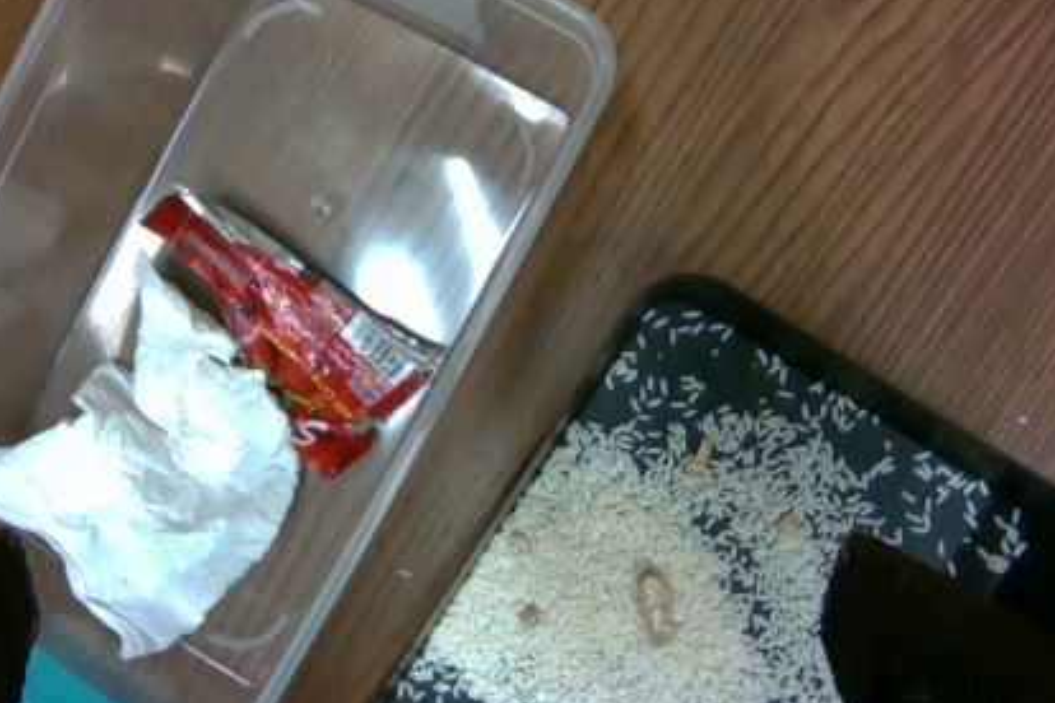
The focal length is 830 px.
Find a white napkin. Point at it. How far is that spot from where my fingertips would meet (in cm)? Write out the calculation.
Where the fingertips would meet: at (424, 576), depth ≈ 9.5 cm
White napkin: at (169, 454), depth ≈ 33.4 cm
Ahead = object depth − fingertip depth = 33.4 − 9.5 = 23.9 cm
Right of the fingertips ≈ -10.4 cm
Down from the fingertips ≈ 3.9 cm
Total distance = √(ahead² + right² + down²) = √(23.9² + (-10.4)² + 3.9²) = 26.4 cm
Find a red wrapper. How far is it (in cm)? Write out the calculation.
Location: (296, 329)
Edge pixels: (153, 212), (388, 418)
Apparent span = √((388 − 153)² + (418 − 212)²) = 313 px
True span ≈ 12.5 cm
Distance = focal length × true span / apparent span = 830 × 12.5 / 313 = 33.1 cm
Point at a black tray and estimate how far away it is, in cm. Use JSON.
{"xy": [1020, 508], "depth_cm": 30.8}
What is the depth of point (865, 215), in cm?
32.0
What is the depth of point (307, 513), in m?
0.348
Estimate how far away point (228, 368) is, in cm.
33.0
